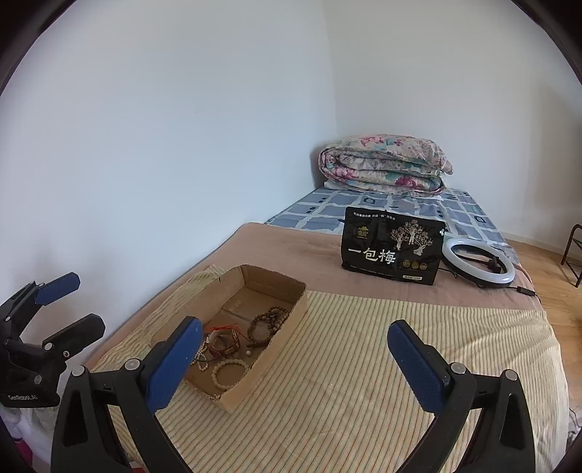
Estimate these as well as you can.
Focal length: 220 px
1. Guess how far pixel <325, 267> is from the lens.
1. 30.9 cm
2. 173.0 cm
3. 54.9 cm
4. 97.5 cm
3.
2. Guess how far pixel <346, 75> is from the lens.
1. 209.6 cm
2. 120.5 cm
2.
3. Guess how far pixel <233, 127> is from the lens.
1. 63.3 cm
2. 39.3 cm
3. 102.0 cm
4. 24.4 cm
1.
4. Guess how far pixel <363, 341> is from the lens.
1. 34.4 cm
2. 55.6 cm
1.
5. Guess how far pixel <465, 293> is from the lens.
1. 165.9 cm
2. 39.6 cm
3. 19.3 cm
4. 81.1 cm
2.
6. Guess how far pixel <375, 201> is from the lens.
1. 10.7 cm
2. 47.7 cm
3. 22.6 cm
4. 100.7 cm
4.
